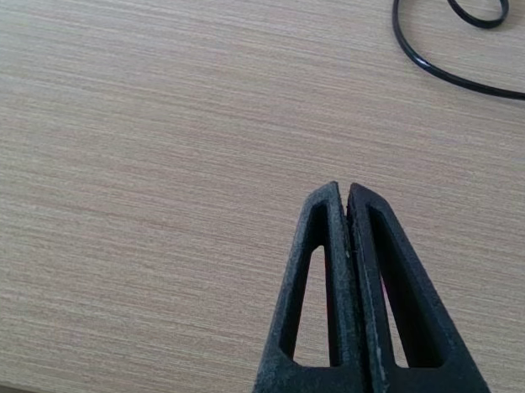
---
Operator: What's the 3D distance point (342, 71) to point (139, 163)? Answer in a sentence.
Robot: From point (342, 71) to point (139, 163) it is 5.0 in.
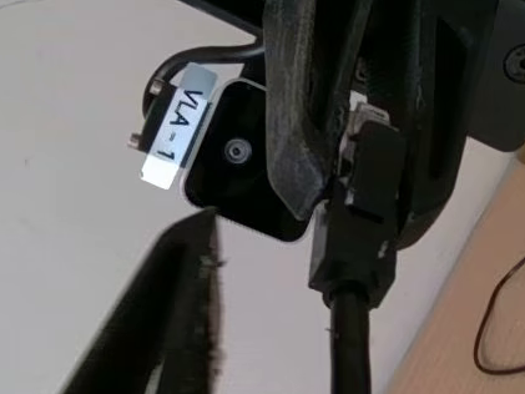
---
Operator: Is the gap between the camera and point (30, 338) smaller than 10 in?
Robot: nope
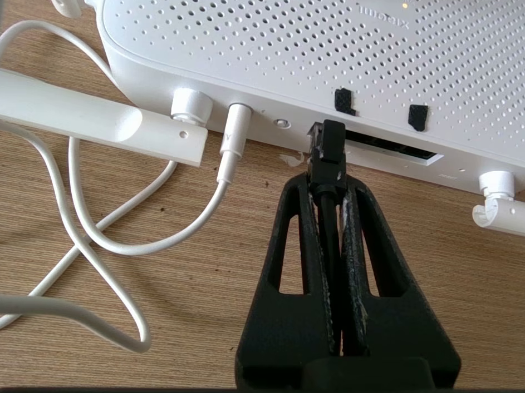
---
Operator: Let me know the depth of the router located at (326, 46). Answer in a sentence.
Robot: The range from the camera to the router located at (326, 46) is 5.0 in.
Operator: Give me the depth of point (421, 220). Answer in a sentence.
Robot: From where the picture was taken, point (421, 220) is about 6.2 in away.
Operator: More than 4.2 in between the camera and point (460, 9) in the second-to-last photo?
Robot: yep
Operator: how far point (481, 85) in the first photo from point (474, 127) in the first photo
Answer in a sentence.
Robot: Measured point to point, point (481, 85) in the first photo and point (474, 127) in the first photo are 1.3 in apart.
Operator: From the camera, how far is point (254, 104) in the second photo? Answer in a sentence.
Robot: Measured from the camera, point (254, 104) in the second photo is 8.7 in away.
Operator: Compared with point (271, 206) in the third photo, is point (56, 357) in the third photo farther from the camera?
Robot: nope
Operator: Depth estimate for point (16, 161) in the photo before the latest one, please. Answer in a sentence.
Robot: From where the picture was taken, point (16, 161) in the photo before the latest one is about 19.9 in away.
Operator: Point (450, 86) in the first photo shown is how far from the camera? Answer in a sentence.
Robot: The camera sees point (450, 86) in the first photo shown at a depth of 12.0 in.
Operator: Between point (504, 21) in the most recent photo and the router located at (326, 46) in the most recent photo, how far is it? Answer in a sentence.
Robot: The distance separating the router located at (326, 46) in the most recent photo and point (504, 21) in the most recent photo is roughly 3.5 in.
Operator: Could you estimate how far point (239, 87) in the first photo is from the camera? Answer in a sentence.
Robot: From where the picture was taken, point (239, 87) in the first photo is about 11.6 in away.
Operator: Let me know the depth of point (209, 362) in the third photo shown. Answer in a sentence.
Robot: Along the camera's viewing axis, point (209, 362) in the third photo shown is 4.9 in out.
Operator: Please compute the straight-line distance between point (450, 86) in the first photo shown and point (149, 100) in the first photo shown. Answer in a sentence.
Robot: A string stretched from point (450, 86) in the first photo shown to point (149, 100) in the first photo shown would measure 6.6 in.
